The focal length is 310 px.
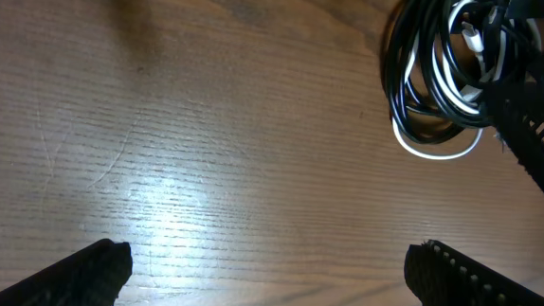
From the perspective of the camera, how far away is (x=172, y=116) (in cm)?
16.6

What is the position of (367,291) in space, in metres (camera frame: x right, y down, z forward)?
(0.085, 0.123, 0.274)

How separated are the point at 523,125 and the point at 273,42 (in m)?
0.132

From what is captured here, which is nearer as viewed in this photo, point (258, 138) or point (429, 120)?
point (258, 138)

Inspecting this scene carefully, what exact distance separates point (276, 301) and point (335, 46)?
0.195 meters

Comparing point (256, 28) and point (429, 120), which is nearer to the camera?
point (256, 28)

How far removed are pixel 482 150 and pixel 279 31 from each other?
0.644ft

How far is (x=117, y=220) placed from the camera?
180mm

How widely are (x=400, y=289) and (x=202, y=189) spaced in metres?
0.218

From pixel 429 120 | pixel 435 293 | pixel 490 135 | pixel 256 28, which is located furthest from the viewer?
pixel 490 135

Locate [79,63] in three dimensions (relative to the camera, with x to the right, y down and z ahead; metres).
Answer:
(-0.092, -0.042, 0.144)

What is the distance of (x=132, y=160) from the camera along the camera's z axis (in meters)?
0.169

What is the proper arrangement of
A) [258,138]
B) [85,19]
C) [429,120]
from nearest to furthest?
[85,19] → [258,138] → [429,120]

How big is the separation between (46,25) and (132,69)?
0.038 meters

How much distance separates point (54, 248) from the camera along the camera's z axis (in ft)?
0.575

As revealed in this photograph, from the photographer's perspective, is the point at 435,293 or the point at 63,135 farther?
the point at 63,135

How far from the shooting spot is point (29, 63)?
138mm

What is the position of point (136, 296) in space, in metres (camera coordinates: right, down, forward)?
(-0.090, 0.096, 0.204)

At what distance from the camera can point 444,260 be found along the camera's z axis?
8.3 cm

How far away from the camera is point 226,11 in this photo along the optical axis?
15.4cm

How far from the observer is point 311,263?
0.789 ft

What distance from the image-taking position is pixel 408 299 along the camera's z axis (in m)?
0.299

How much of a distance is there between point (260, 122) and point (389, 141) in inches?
3.78
